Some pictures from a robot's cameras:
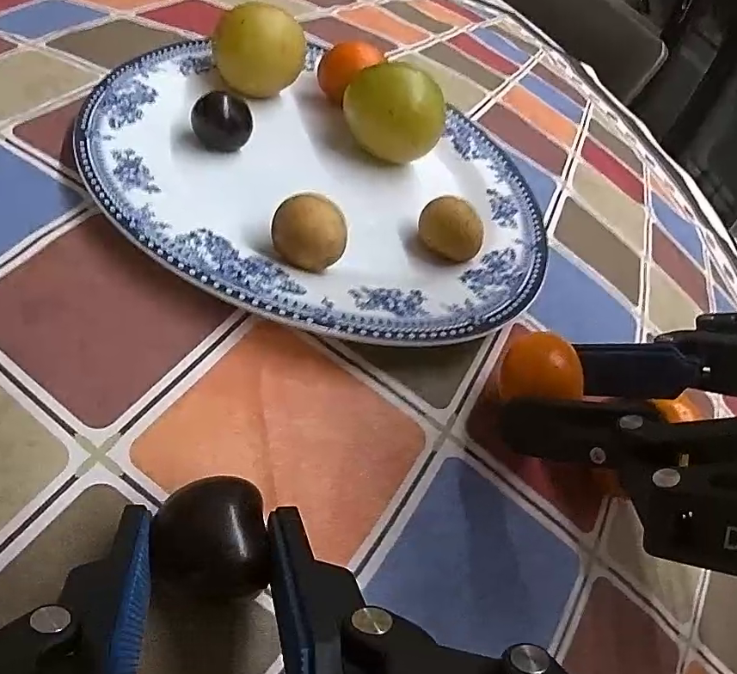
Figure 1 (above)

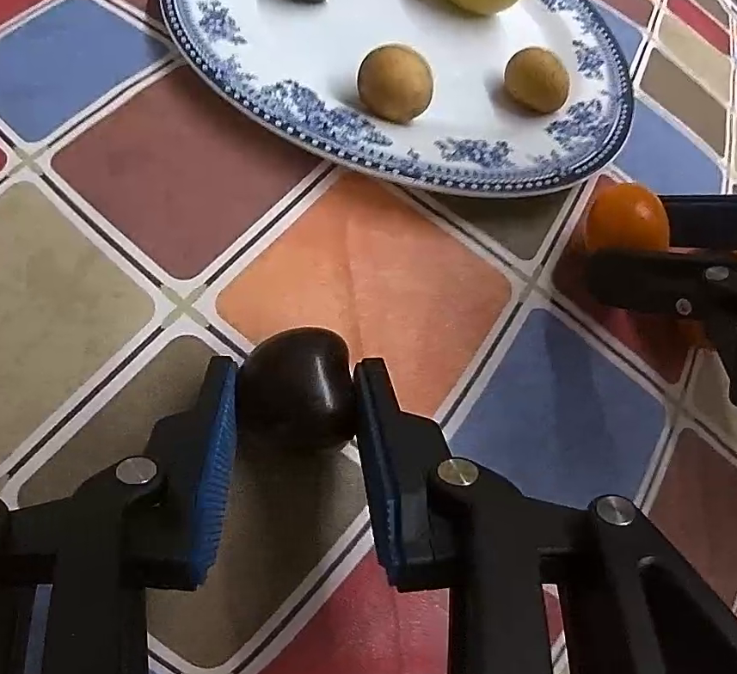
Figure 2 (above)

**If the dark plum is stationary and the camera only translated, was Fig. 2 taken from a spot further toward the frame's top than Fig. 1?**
No.

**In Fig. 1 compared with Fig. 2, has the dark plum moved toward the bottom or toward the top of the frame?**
Toward the bottom.

